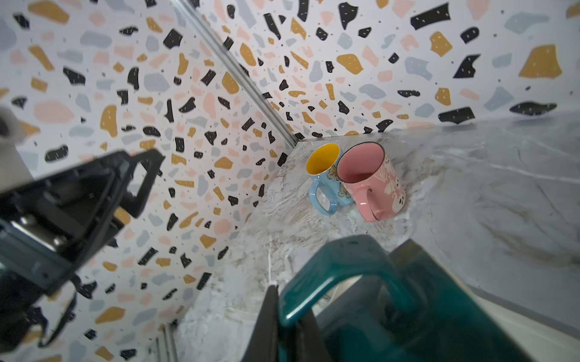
How much length does the glazed pink ceramic mug at (363, 167) have, in millimeters? A rough figure will do. Digits only.

139

34 millimeters wide hole, the glazed pink ceramic mug at (363, 167) pass or not

no

closer one? the blue mug at (323, 160) / the glazed pink ceramic mug at (363, 167)

glazed pink ceramic mug

